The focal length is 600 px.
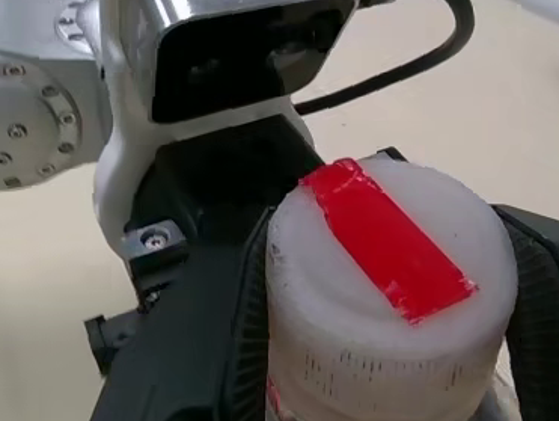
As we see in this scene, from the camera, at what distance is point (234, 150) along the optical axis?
0.559 ft

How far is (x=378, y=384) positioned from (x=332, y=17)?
0.270 feet

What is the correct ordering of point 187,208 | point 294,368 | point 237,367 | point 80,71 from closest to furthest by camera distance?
point 237,367 < point 294,368 < point 187,208 < point 80,71

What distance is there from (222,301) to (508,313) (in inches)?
1.55

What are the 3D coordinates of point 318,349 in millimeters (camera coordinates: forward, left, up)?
(82, -6, -19)

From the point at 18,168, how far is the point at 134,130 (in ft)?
0.30

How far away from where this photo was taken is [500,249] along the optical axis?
0.278 feet

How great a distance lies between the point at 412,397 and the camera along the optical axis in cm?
8.2

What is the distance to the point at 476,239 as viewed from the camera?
0.09 metres

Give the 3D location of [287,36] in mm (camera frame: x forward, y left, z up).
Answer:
(131, -2, 39)

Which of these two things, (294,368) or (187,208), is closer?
(294,368)

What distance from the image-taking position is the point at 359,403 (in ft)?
0.28

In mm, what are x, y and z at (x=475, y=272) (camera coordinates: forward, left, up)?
(82, -28, -9)

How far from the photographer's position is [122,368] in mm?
67

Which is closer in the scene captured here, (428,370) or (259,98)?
(428,370)

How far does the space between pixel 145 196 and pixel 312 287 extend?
0.347 ft

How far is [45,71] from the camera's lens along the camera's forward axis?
0.695 ft

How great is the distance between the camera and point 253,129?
176mm

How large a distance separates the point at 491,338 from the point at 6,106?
0.19 meters

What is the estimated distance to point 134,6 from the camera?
0.12 metres

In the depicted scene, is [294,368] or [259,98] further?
[259,98]

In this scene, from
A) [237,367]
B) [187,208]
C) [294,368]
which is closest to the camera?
[237,367]
